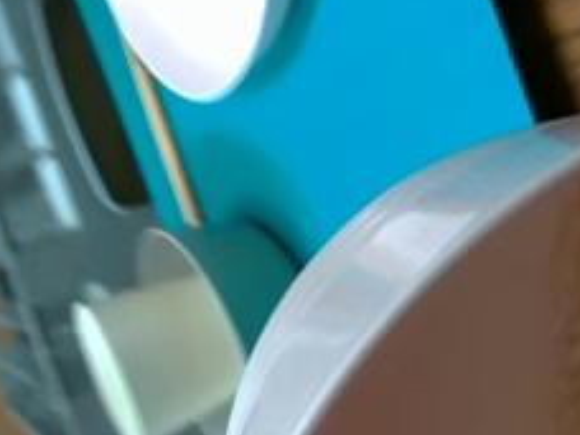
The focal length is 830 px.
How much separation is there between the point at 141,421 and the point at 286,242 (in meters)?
0.10

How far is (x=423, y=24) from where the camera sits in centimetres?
25.6

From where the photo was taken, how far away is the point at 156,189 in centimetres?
47.9

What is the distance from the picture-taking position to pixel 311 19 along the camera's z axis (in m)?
0.31

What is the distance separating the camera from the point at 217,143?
0.41 metres

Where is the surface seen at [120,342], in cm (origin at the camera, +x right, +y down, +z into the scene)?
(-7.6, 5.6, 36.1)

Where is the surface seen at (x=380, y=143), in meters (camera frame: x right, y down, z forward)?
(0.031, -0.026, 0.296)

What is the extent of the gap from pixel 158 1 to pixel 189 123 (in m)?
0.07

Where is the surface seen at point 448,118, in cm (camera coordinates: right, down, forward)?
(4.8, -3.0, 26.1)

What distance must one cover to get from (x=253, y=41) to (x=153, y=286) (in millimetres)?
148

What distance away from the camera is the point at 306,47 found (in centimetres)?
31.6

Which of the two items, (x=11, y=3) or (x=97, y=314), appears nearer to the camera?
(x=97, y=314)

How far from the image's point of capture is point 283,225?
1.252ft

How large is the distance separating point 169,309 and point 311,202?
8.6 cm

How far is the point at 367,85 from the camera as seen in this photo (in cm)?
29.1

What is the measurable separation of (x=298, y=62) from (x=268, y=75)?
0.084 feet

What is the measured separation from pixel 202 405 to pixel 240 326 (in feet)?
0.19

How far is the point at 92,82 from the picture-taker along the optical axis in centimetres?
51.6

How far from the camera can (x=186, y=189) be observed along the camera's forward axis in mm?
461
